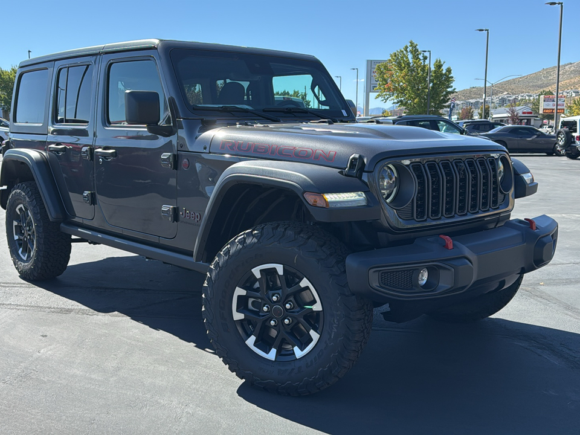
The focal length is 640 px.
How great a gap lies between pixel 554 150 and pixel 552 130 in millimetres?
13574

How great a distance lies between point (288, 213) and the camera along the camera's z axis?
3926 mm

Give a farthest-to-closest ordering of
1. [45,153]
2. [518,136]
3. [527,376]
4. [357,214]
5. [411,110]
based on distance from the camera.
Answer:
[411,110], [518,136], [45,153], [527,376], [357,214]

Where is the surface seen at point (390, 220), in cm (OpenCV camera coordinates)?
(51, 1, 327)

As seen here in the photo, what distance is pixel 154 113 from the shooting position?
13.0 feet

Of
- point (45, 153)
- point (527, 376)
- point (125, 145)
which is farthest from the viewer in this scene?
point (45, 153)

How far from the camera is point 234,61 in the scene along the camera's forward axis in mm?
4622

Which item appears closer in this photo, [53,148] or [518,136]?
[53,148]

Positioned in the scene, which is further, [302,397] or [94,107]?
[94,107]

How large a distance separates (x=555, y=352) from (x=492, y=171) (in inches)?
51.4

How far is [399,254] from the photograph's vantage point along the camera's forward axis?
3.11m

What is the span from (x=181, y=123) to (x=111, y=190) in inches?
37.9

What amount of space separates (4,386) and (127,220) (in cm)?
150

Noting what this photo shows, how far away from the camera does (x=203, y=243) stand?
379cm

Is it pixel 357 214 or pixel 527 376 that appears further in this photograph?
pixel 527 376

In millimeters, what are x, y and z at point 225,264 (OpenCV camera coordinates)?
(-355, 262, 3510)

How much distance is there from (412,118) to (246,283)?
17333 mm

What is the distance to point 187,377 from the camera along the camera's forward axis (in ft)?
12.1

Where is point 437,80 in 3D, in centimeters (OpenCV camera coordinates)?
(1520, -1416, 6628)

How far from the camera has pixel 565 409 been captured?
3347mm

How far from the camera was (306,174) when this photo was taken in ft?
10.6

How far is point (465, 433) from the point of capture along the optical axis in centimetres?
307

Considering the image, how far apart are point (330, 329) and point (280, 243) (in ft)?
1.66
